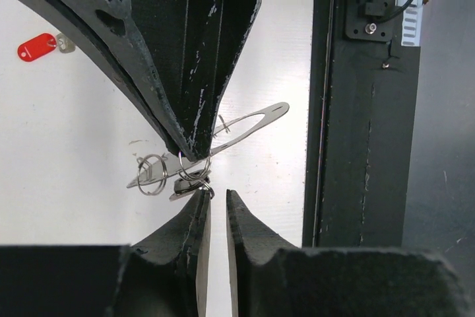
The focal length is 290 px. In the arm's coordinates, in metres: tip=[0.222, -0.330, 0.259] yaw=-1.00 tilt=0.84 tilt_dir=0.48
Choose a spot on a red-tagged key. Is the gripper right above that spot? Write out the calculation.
Red-tagged key: pixel (39, 45)
Where the gripper would land: (205, 167)
Error right in the image: about -0.205 m
Error up in the image: about 0.153 m
Image right, in the arm's axes = (cos(yaw), sin(yaw)) = (cos(-1.00), sin(-1.00)) = (0.540, -0.841)
Image up, in the arm's axes = (-sin(yaw), cos(yaw)) = (0.841, 0.540)
Move = error right * image right + error up * image up = -0.205 * (0.540, -0.841) + 0.153 * (0.841, 0.540) = (0.018, 0.255) m
Goal = tip + move = (0.222, -0.330) + (0.018, 0.255) = (0.240, -0.075) m
Distance to move = sqrt(0.018^2 + 0.255^2) = 0.256 m
Lined up (within 0.02 m)? 0.256 >= 0.02, so no
